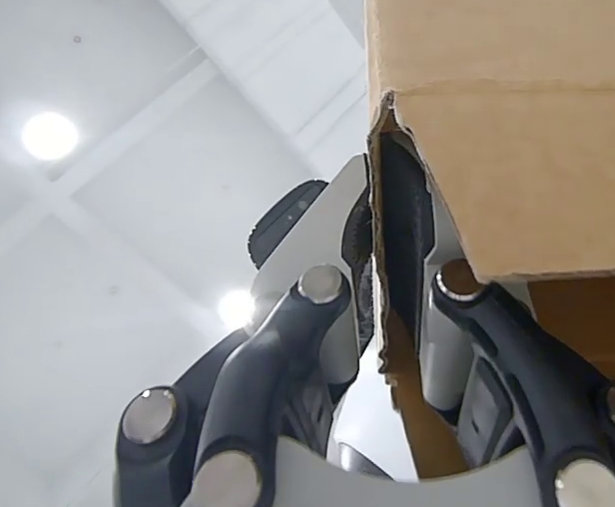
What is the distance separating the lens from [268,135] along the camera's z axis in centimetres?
448.6

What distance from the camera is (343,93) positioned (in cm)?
453.5

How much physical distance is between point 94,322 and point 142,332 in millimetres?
364

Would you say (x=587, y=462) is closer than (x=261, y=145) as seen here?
Yes

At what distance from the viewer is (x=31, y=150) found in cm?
404.9

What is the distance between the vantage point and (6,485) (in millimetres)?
4492

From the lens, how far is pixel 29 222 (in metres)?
4.12

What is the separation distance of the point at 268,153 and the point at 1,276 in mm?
2171

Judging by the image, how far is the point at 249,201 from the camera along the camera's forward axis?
14.910 feet

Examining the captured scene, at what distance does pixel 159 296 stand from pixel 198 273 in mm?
342

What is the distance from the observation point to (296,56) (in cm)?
435.1

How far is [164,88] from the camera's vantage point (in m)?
4.25

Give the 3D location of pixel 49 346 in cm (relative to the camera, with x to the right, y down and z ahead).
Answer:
(-198.5, 69.3, 437.5)

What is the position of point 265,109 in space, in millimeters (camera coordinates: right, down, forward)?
(-432, -1284, 4380)

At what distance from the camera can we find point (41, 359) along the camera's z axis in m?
4.38

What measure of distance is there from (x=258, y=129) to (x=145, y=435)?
14.914ft

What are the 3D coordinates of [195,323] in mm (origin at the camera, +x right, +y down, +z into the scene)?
(-967, 586, 4620)

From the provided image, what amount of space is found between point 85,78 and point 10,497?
3334mm

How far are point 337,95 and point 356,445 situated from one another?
14.449ft
